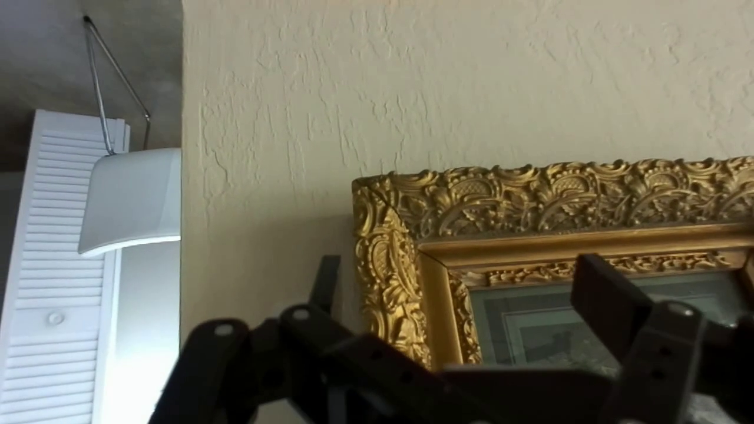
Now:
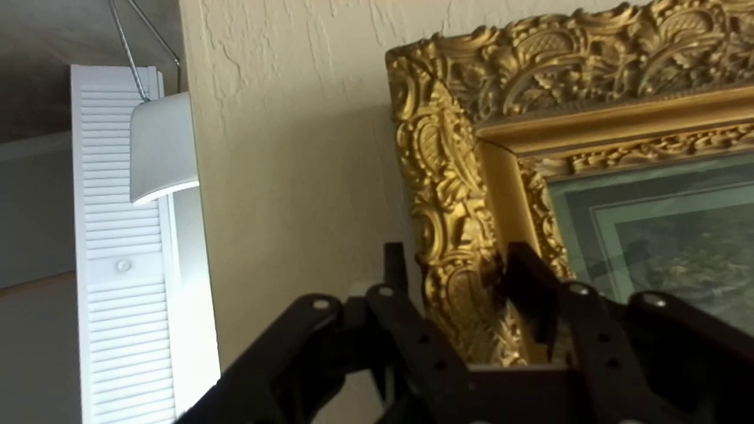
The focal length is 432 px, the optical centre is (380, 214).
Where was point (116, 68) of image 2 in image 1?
[83, 117]
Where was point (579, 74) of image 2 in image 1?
[495, 212]
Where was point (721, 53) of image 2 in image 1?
[595, 207]
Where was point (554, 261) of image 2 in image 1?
[470, 356]
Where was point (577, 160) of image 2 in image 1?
[493, 275]
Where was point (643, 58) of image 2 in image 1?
[541, 205]
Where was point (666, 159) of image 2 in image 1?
[558, 280]
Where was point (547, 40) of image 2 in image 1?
[473, 186]
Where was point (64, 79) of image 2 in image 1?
[26, 122]
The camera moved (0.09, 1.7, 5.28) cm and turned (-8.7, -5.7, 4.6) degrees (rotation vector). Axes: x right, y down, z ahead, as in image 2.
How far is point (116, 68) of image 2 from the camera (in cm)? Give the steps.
Match in image 1: (83, 117)
Lens distortion: small
Without the rotation = (83, 117) rotated by (8.7, 5.7, -4.6) degrees = (123, 76)
Shift in y = 76 - 68 = 8 px, too small to triangulate
Depth ≈ 181.9 cm
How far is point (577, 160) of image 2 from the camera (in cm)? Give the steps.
Match in image 1: (493, 275)
Lens distortion: small
Without the rotation = (493, 275) rotated by (8.7, 5.7, -4.6) degrees = (541, 199)
Shift in y = 199 - 160 = 39 px
Pixels from centre = 199 - 214 = -15 px
Depth = (focal length * move down - pixels from centre * move ahead) / shift = (432 * 1.7 - (-15) * 5.28) / 39 = (734.4 - (-79.2)) / 39 = 813.6 / 39 = 20.9 cm
